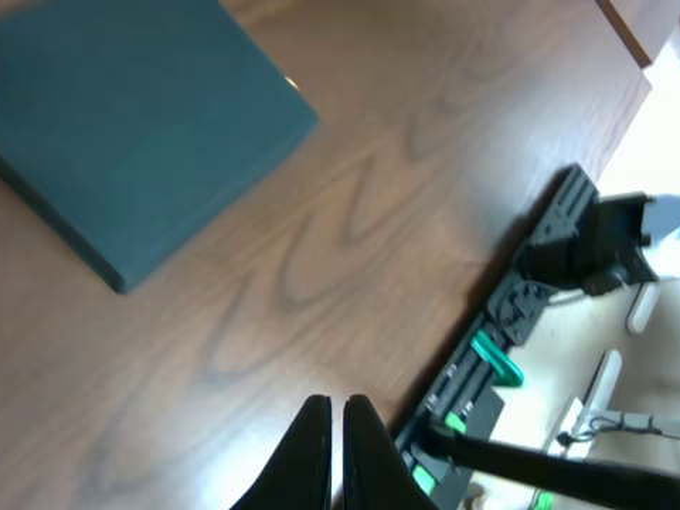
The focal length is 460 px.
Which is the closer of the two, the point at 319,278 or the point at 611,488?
the point at 611,488

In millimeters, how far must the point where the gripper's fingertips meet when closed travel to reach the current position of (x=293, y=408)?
336

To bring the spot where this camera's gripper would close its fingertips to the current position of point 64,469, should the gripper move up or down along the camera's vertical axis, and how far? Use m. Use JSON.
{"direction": "down", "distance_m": 0.121}

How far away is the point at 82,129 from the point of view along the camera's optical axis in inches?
11.82

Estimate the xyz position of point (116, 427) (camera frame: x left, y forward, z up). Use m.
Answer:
(0.170, 0.346, -0.131)

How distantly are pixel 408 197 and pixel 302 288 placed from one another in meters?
0.17

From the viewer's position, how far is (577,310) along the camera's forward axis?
1.78 m

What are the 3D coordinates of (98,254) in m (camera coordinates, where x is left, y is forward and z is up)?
(0.156, 0.293, 0.000)

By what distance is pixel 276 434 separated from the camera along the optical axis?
0.40 meters

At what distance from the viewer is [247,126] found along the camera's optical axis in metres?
0.35

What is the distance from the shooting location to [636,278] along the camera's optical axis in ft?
1.46

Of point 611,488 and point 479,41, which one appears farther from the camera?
point 479,41

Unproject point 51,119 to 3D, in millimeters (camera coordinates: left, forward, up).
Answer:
(186, 293, 87)

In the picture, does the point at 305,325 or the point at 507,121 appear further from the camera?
the point at 507,121

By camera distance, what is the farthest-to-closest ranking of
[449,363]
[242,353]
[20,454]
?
[449,363]
[242,353]
[20,454]

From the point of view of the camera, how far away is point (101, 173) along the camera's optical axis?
0.30m

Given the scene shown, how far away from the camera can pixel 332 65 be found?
1.686 ft

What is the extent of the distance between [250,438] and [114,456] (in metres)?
0.10

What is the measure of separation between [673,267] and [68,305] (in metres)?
0.52

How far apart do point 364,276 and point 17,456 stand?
12.61 inches

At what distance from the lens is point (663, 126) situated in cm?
220.8

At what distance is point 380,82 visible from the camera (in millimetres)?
541

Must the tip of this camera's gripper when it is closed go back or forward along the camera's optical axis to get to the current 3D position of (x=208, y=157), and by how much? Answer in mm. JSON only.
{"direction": "forward", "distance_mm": 239}

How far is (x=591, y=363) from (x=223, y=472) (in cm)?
175.7

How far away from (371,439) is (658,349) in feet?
7.78

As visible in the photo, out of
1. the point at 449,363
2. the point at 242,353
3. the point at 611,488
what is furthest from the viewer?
the point at 449,363

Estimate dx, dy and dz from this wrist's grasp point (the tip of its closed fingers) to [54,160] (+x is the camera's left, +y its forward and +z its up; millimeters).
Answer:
(180, 194, 94)
